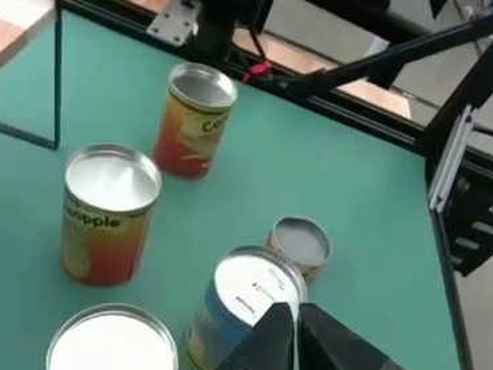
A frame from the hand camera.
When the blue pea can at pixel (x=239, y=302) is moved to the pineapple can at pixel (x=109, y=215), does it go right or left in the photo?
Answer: Left.
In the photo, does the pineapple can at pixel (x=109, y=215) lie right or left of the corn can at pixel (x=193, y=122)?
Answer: Left.
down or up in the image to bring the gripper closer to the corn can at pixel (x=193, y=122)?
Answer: Up.
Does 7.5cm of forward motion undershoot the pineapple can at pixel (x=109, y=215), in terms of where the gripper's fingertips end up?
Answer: Yes.
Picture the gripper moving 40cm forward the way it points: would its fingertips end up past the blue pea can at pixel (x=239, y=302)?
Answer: Yes.
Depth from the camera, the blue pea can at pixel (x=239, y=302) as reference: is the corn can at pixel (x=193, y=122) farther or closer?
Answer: Farther.
